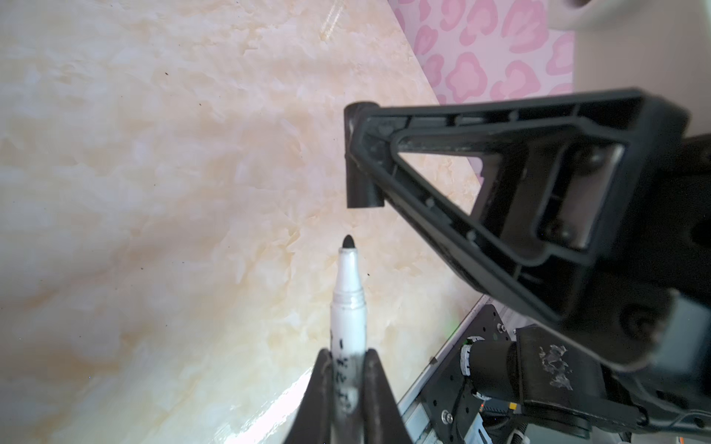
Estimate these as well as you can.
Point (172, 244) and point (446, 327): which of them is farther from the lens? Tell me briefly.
Point (446, 327) is further away.
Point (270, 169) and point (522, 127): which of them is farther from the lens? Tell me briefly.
Point (270, 169) is further away.
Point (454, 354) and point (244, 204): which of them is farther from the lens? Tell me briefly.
Point (454, 354) is further away.
